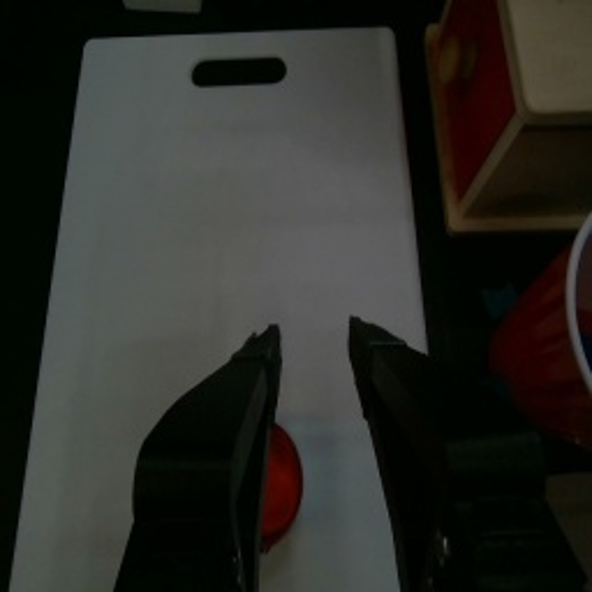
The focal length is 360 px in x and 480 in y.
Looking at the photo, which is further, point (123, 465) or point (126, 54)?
point (126, 54)

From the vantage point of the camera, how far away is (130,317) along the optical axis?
0.777 feet

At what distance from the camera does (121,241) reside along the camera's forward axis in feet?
0.813

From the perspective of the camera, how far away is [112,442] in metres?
0.221

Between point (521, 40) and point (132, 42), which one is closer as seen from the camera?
point (521, 40)

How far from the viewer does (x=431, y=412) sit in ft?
0.261

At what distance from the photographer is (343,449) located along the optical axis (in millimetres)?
219

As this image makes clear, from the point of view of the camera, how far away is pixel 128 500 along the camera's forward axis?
214 mm

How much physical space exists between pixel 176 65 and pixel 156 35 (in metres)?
0.029

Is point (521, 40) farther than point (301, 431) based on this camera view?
No

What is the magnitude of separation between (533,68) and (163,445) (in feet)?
0.646

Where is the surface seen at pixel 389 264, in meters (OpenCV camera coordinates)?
(0.063, -0.016, 0.243)

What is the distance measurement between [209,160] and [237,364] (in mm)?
181

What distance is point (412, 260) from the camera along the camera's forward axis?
9.59 inches

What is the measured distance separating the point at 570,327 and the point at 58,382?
0.907 ft

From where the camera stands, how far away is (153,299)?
0.785 feet

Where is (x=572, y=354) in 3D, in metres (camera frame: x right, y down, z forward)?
(0.112, 0.018, 0.144)
